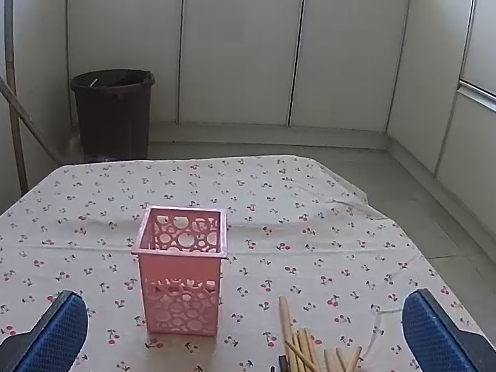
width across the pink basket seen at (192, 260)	6.7 centimetres
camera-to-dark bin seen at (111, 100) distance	101.8 centimetres
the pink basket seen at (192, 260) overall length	12.0 centimetres
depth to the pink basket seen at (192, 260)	30.9 centimetres
